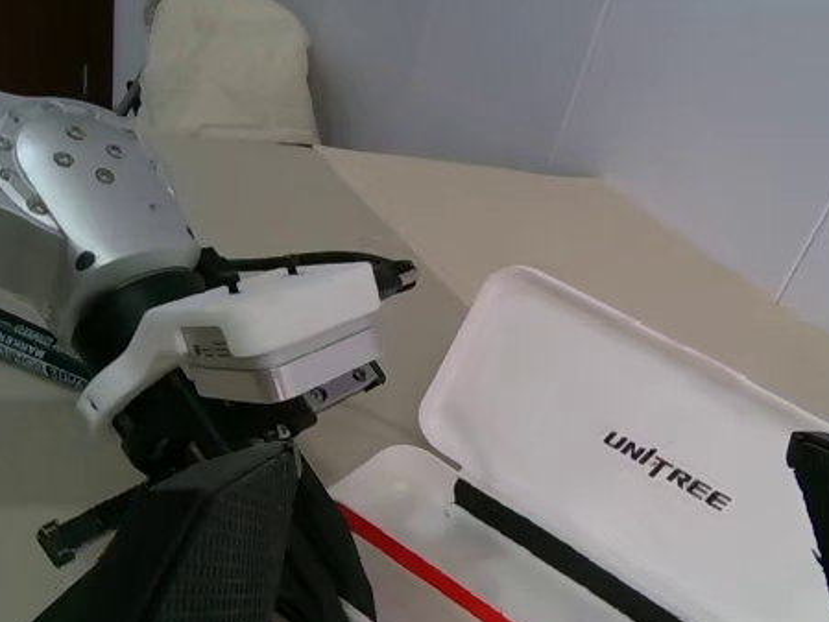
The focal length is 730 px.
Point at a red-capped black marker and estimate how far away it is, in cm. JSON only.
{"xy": [12, 334], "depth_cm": 32.3}
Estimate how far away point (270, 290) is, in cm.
19.7
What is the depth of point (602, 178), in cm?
95.8
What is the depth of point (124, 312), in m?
0.230
